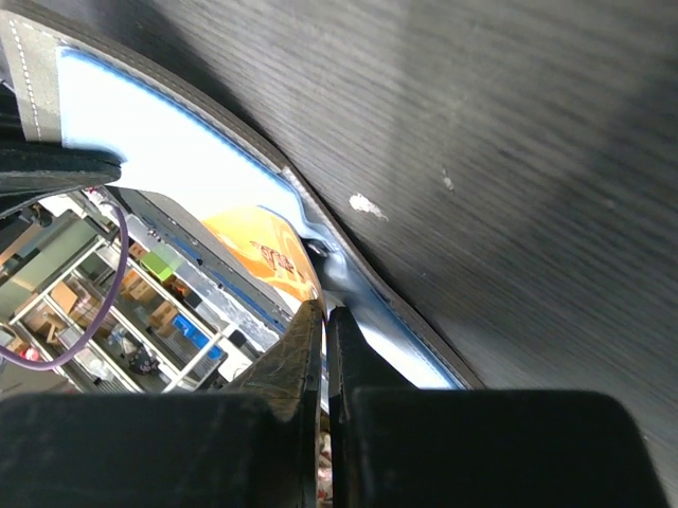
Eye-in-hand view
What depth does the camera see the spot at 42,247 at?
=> Close to 390.4 cm.
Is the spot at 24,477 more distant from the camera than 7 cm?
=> no
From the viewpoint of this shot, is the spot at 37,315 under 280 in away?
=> yes
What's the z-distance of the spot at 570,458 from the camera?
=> About 3.1 cm.
